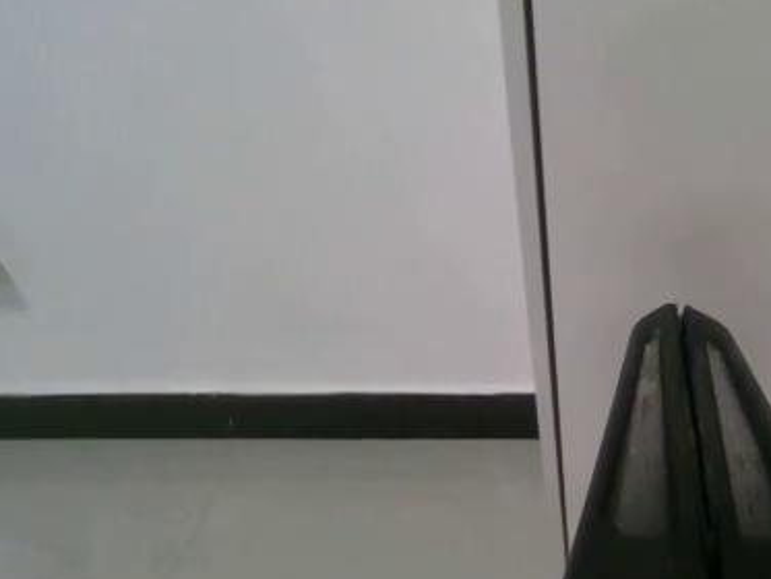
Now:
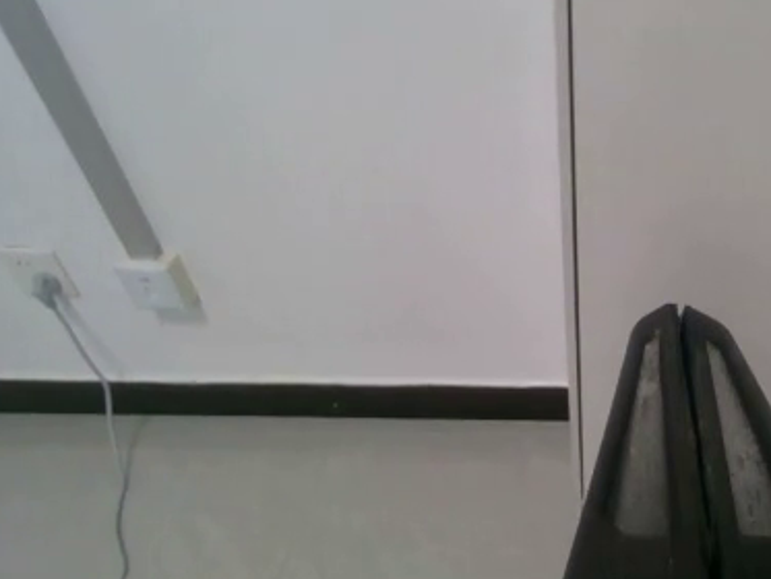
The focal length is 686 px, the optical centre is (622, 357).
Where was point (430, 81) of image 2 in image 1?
out of view
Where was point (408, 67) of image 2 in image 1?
out of view
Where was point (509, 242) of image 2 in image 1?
[448, 176]
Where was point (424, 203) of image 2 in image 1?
[312, 112]
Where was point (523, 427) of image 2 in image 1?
[487, 449]
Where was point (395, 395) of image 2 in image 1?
[306, 409]
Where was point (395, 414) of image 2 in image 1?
[309, 434]
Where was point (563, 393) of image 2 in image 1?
[540, 403]
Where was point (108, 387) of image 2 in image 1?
out of view
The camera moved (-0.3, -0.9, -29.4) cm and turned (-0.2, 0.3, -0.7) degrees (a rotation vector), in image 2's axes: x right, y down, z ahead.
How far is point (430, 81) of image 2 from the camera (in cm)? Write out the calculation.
In image 1: out of view, so can't triangulate
Depth ≈ 71.6 cm
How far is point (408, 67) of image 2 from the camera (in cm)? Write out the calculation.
In image 1: out of view, so can't triangulate
Depth ≈ 70.7 cm
